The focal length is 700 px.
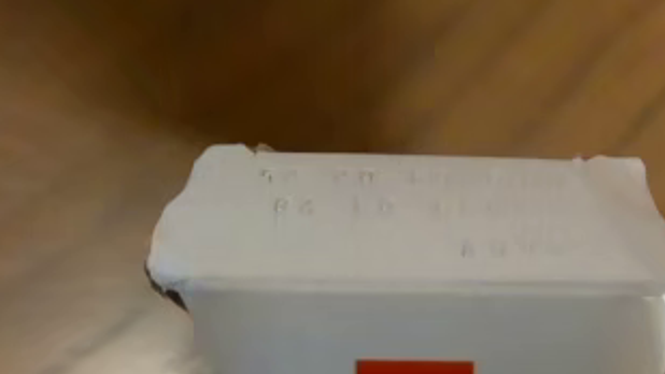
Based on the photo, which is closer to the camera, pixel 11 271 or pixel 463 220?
pixel 463 220

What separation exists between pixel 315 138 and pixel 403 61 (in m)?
0.02

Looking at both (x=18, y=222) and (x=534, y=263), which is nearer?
(x=534, y=263)

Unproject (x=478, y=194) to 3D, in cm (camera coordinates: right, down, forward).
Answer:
(1.4, 0.1, 6.5)

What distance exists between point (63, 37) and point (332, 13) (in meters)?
0.05

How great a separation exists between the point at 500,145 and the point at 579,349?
0.301 ft

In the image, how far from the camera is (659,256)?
5.8 cm

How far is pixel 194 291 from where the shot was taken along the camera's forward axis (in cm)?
6.0

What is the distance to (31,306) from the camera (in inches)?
5.58

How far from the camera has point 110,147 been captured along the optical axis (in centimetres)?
13.6

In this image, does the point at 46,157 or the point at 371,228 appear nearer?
the point at 371,228

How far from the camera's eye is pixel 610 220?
6.2cm

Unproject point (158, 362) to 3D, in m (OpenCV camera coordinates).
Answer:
(-0.035, 0.036, 0.148)

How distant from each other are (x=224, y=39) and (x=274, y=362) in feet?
0.28

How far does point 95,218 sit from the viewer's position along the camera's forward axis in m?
0.14

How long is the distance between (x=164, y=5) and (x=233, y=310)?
86 millimetres

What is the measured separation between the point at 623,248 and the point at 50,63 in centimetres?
10.7

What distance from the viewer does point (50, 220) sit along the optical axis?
0.452 ft

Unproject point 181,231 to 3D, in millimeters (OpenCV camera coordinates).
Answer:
(-13, 4, 64)

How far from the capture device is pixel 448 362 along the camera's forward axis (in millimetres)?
59

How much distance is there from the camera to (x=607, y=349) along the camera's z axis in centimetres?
5.8
